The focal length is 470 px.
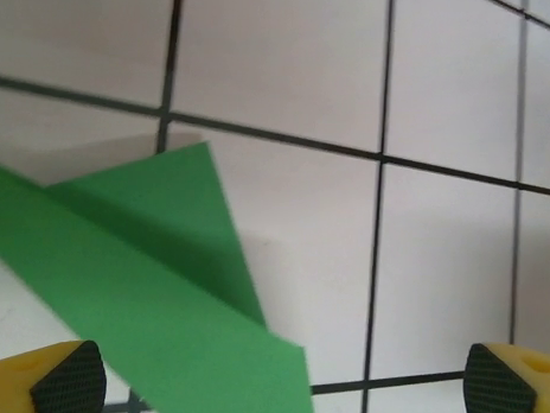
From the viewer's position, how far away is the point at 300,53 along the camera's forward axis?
0.629 feet

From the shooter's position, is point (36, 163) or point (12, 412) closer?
point (12, 412)

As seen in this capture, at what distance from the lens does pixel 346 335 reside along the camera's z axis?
20.1 centimetres

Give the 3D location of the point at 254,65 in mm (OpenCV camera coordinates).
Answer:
(-8, -55, 182)

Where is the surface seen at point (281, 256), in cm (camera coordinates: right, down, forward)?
(0.3, 2.0, 18.6)

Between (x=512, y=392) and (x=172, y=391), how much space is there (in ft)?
0.391

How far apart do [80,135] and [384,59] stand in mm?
137

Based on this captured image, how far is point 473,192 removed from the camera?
24.1 cm

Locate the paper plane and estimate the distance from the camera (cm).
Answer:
(139, 297), 15.9 cm

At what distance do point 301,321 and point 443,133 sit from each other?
11.8 centimetres

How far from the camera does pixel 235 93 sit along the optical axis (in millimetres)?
178

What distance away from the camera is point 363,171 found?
0.207 meters

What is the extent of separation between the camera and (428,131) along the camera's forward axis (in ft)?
0.742

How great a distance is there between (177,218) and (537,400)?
0.124 m

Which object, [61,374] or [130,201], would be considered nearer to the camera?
[61,374]

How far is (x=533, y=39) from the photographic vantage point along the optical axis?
0.270 meters

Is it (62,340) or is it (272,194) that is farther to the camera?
(272,194)

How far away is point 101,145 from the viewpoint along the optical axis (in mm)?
154
